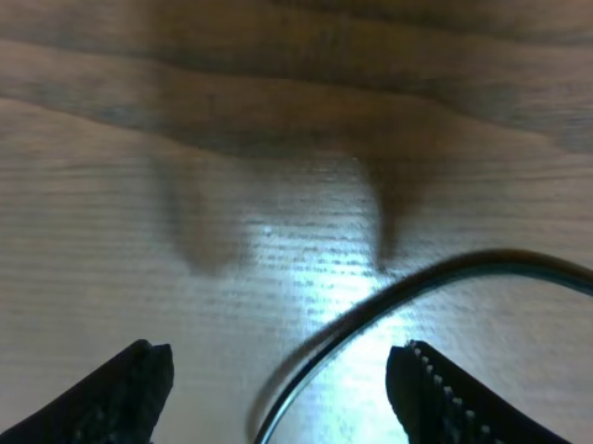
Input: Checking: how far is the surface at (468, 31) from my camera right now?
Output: 9.0 cm
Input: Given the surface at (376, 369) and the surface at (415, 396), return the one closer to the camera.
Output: the surface at (415, 396)
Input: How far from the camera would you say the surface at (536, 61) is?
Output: 9.2 cm
